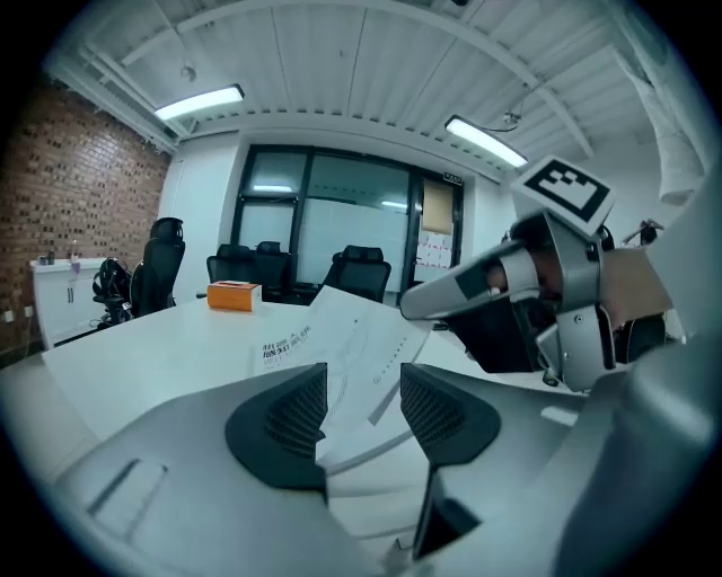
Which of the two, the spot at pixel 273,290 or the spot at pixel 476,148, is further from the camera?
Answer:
the spot at pixel 476,148
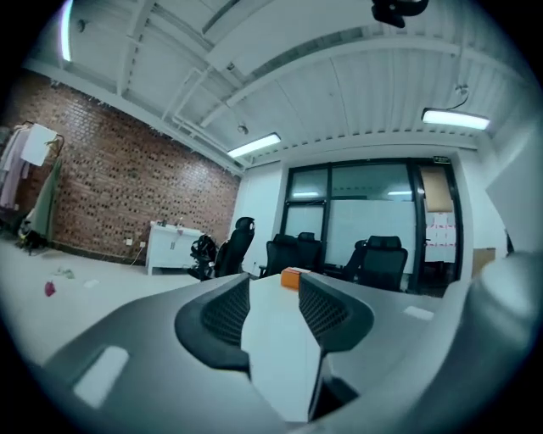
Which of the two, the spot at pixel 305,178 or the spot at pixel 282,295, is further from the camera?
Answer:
the spot at pixel 305,178
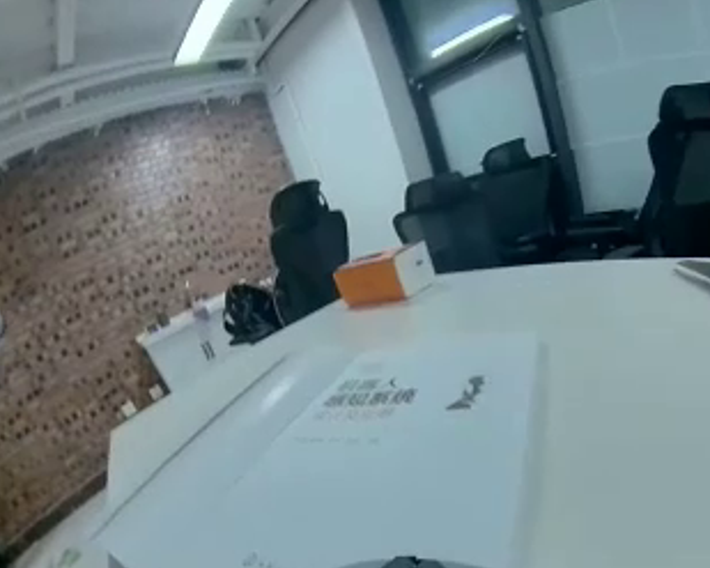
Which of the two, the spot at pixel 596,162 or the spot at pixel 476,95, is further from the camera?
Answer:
the spot at pixel 476,95
